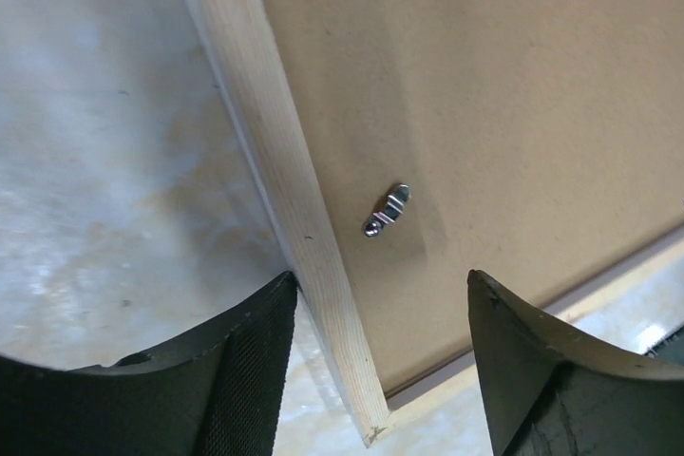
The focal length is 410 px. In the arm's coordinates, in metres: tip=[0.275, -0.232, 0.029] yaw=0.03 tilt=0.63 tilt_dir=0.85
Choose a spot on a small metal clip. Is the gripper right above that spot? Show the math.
Small metal clip: at (383, 218)
Where the gripper would land: (365, 262)
Offset right in the image ≈ 0.008 m
Offset up in the image ≈ 0.018 m
Image right, in the arm's axes = (cos(yaw), sin(yaw)) = (cos(0.03), sin(0.03)) = (1.000, 0.030)
Image up, in the arm's axes = (-sin(yaw), cos(yaw)) = (-0.030, 1.000)
Move = offset right × image right + offset up × image up = 0.008 × (1.000, 0.030) + 0.018 × (-0.030, 1.000) = (0.007, 0.018) m
Goal = tip + move = (0.275, -0.232) + (0.007, 0.018) = (0.282, -0.214) m
Distance to move = √(0.007² + 0.018²) = 0.019 m
Lined up (within 0.02 m)? 0.019 < 0.02, so yes
